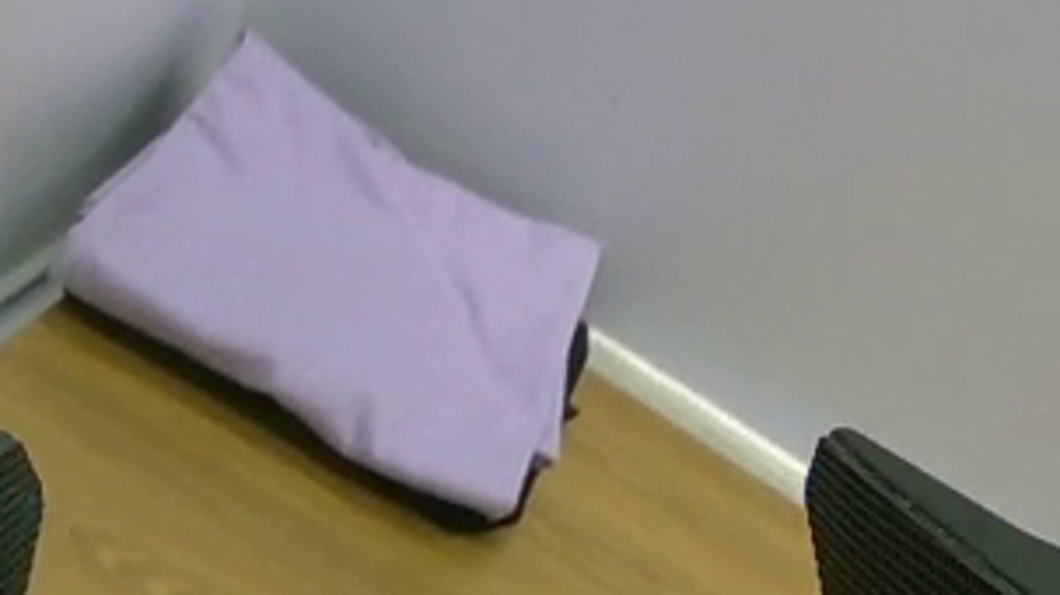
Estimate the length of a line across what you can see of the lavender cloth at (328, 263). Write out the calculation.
Physical span ≈ 23.4 cm
Edges: (144, 155), (566, 404)
Span in the image = √((566 - 144)² + (404 - 155)²) = 490 px
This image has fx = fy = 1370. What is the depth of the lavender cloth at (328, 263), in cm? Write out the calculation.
Distance = focal length × physical span / span in the image = 1370 × 23.4 / 490 = 65.4 cm
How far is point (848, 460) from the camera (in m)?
0.137
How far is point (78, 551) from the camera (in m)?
0.513
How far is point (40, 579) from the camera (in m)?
0.495
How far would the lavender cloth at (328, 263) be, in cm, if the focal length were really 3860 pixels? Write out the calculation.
Distance = focal length × physical span / span in the image = 3860 × 23.4 / 490 = 184.3 cm
